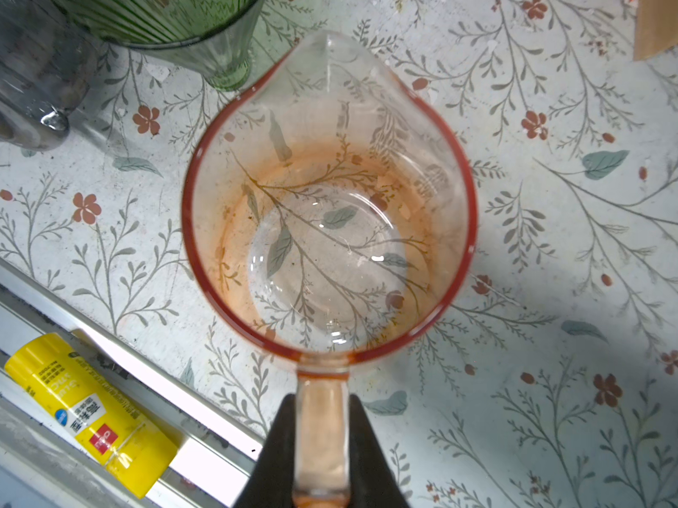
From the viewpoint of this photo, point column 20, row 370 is 0.139 m away.
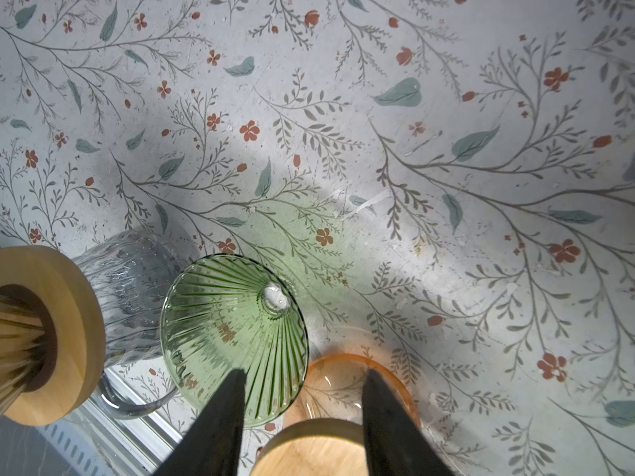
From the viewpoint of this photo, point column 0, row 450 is 0.315 m away.
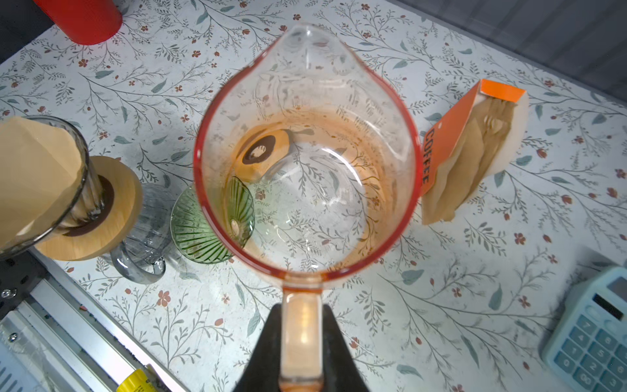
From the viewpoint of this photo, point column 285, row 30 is 0.440 m away.
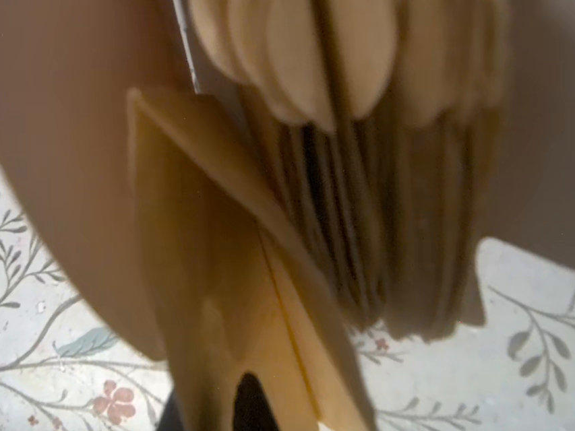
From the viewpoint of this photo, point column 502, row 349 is 0.158 m away.
